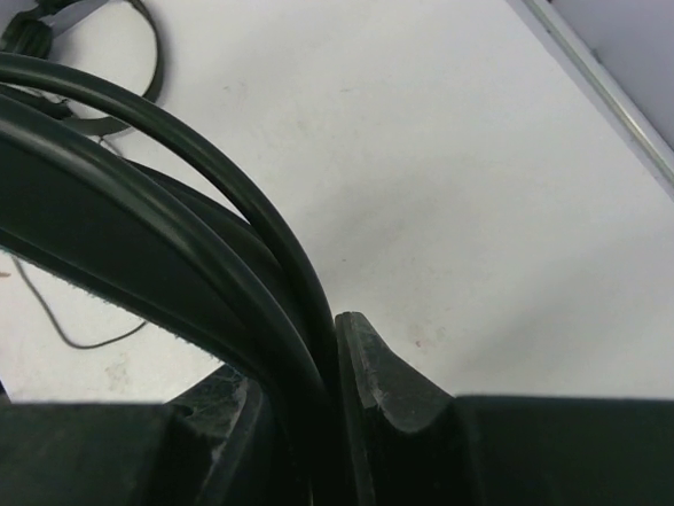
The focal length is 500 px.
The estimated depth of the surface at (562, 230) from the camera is 44.8 cm.
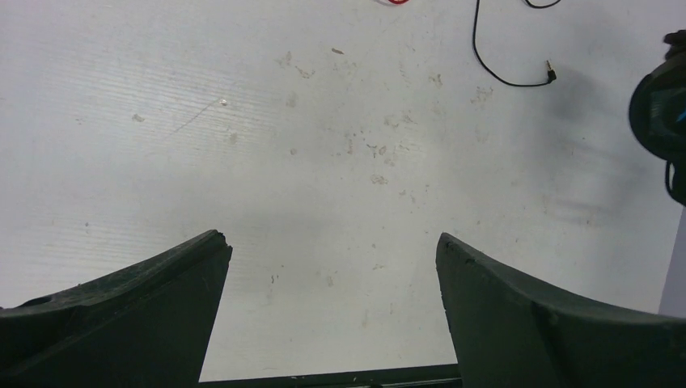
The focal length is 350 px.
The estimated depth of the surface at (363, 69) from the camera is 36.5 cm.
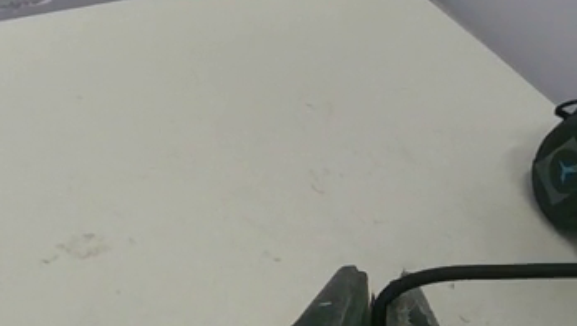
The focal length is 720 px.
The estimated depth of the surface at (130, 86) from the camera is 56.3 cm.
